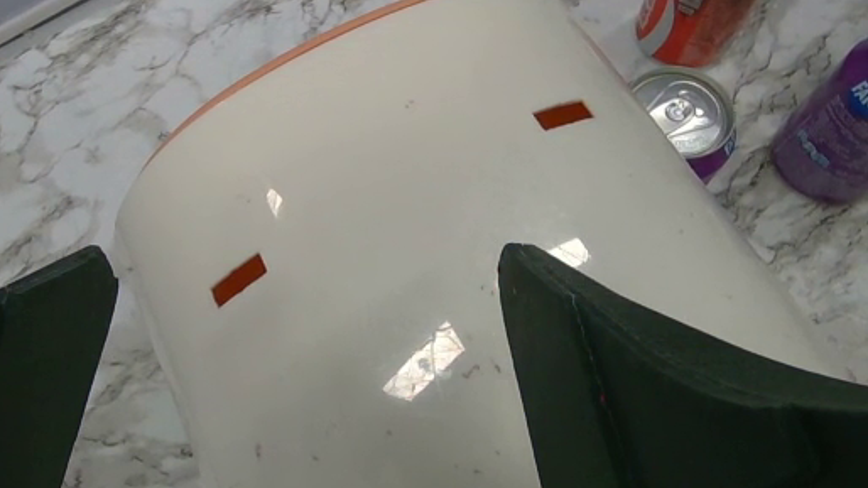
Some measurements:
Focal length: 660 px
Question: Relative to my fingertips, how far to the side is the purple Fanta can located at (821,151), in cm? Format: JSON Count right as positive.
Answer: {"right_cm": 28.8}

